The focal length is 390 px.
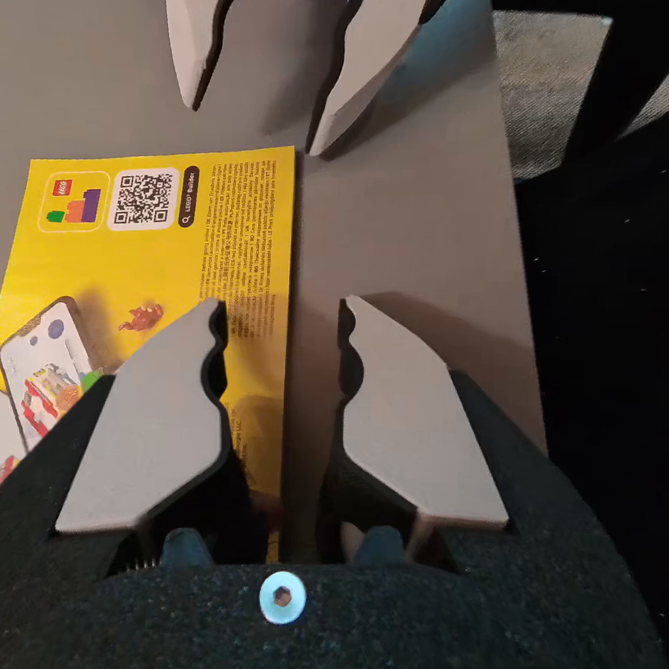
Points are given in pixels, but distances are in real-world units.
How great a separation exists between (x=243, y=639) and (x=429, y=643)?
0.022 m

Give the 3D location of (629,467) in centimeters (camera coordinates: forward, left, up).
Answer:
(13.8, -9.1, -4.2)

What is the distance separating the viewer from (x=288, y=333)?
0.493ft

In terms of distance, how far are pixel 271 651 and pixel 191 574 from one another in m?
0.014

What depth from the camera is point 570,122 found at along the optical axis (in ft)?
3.291

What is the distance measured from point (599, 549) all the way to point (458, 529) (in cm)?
2.0

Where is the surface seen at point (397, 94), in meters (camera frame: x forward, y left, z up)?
(0.179, -0.027, 0.109)

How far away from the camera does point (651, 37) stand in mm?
300

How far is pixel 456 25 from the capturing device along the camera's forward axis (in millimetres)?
189

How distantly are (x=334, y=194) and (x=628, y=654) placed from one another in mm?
155

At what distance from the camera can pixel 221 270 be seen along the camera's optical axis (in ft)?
0.507

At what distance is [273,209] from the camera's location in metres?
0.161

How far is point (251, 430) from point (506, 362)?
0.094m

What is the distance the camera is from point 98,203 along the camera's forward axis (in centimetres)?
16.4

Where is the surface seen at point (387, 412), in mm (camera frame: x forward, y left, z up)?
(84, -10, -16)

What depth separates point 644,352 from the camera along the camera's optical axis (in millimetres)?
149

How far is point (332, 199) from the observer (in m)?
0.166

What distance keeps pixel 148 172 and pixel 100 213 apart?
0.096 feet
